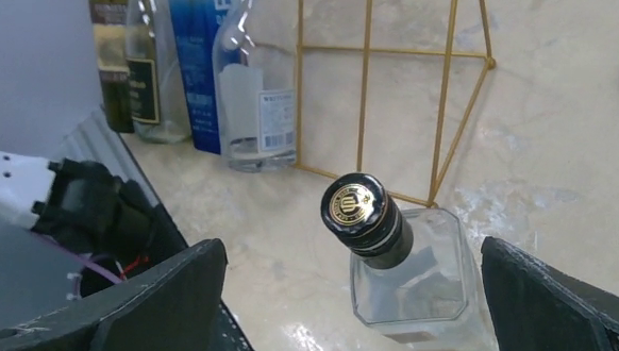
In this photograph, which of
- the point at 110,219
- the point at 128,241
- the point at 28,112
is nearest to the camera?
the point at 110,219

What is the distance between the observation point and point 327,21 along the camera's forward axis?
0.671 meters

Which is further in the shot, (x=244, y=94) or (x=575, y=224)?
(x=244, y=94)

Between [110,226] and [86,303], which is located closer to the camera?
[86,303]

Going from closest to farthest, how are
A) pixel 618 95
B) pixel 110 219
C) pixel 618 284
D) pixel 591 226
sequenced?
pixel 618 284 → pixel 591 226 → pixel 618 95 → pixel 110 219

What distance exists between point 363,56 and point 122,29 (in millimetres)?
307

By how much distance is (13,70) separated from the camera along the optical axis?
2.293 feet

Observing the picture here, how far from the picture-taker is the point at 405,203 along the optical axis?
485mm

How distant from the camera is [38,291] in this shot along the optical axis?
662 millimetres

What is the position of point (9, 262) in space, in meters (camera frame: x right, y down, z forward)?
(-0.443, 0.129, 0.721)

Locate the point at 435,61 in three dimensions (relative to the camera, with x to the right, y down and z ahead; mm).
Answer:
(154, -139, 554)

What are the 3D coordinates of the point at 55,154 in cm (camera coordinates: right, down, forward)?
(-40.9, -3.3, 79.1)

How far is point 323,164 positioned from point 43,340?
1.595ft

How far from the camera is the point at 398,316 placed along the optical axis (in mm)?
253

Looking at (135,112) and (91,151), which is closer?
(135,112)

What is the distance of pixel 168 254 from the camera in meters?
0.585

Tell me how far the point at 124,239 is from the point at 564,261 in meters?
0.475

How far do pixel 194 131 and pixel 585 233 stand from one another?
45.3 centimetres

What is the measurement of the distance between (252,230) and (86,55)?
40.9 centimetres

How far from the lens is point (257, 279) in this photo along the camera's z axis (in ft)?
1.709

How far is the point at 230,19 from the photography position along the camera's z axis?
502 mm

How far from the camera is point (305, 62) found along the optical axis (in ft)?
2.132

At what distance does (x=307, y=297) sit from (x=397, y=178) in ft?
0.525
